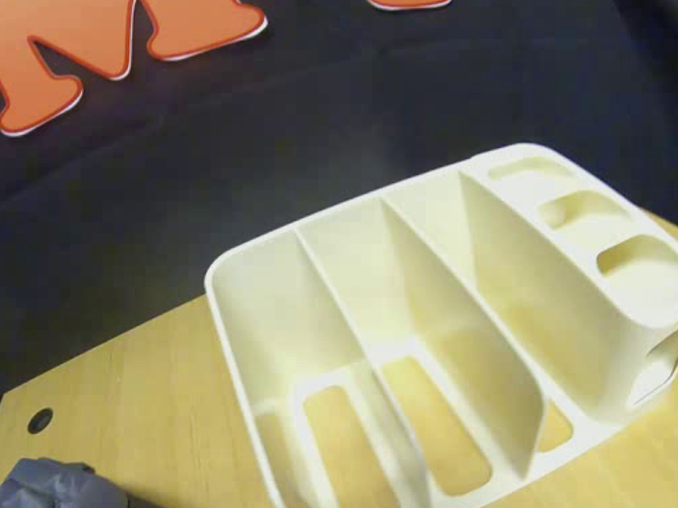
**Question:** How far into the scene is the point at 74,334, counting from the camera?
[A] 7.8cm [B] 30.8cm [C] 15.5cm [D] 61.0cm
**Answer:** D

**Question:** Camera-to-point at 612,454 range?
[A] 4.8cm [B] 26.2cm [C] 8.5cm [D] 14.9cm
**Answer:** B

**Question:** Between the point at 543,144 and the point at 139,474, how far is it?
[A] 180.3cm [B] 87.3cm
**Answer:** B

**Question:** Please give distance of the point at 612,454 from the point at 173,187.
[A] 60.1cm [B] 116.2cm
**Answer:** A

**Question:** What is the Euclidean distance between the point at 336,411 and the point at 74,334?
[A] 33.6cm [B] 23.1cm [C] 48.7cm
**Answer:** C

